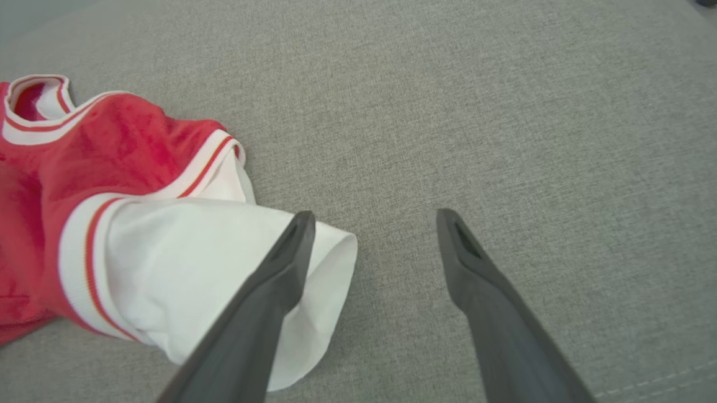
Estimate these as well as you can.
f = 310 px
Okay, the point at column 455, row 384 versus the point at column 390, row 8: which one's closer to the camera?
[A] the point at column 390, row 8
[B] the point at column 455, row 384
[B]
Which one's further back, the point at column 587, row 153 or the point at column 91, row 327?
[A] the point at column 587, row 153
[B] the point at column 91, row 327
[A]
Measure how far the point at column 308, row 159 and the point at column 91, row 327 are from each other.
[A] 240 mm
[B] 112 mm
[B]
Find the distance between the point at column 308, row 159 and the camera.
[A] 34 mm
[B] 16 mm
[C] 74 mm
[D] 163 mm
[D]
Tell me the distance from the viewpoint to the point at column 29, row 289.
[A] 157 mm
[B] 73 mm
[A]
